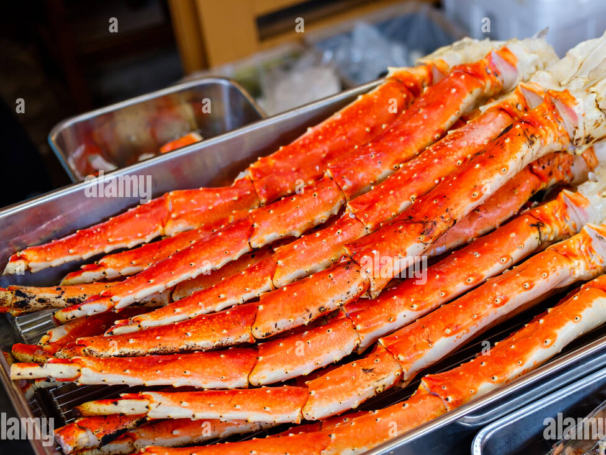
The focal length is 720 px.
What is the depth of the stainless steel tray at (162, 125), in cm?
85.7
